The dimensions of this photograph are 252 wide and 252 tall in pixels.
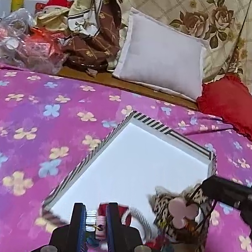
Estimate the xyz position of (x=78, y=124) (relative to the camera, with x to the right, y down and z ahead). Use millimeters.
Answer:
(-105, -5, 470)

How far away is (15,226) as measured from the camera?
0.236m

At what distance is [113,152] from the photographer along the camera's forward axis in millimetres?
415

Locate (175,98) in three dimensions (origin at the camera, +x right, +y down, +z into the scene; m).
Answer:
(0.206, -0.116, 0.877)

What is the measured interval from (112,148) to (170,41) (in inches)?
27.78

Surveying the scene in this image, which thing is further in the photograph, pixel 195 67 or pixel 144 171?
pixel 195 67

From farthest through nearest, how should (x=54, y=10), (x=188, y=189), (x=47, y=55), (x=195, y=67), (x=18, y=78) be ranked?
(x=195, y=67), (x=54, y=10), (x=47, y=55), (x=18, y=78), (x=188, y=189)

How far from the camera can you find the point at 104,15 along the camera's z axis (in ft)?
2.661

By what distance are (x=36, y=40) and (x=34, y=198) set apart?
669mm

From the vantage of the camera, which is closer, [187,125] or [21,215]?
[21,215]

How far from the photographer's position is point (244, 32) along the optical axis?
2.863 feet

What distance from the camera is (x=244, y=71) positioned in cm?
98.0

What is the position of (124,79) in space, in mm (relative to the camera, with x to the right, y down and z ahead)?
(-2, -189, 861)

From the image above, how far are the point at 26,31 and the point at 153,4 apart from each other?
57.6 centimetres

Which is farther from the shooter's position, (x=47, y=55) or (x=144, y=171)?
(x=47, y=55)

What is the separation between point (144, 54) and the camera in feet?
2.883

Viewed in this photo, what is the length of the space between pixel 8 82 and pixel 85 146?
13.03 inches

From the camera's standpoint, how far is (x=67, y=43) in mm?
807

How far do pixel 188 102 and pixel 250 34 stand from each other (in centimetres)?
50.8

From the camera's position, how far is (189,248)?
28.2cm

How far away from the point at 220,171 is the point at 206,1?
0.796 metres

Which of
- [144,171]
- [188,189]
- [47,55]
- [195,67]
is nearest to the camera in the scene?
[188,189]

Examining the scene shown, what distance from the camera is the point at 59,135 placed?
0.419 metres
